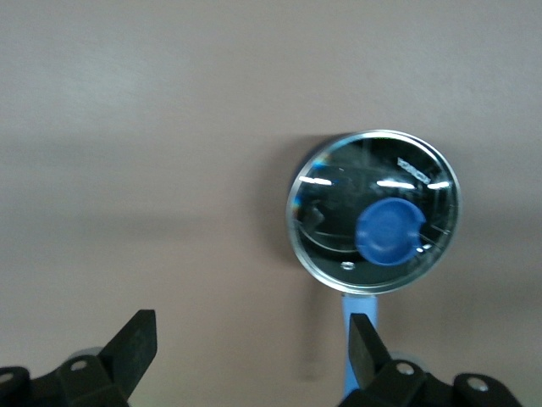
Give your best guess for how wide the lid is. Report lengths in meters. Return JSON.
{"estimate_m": 0.171}
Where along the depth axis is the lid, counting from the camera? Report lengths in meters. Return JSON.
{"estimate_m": 0.277}
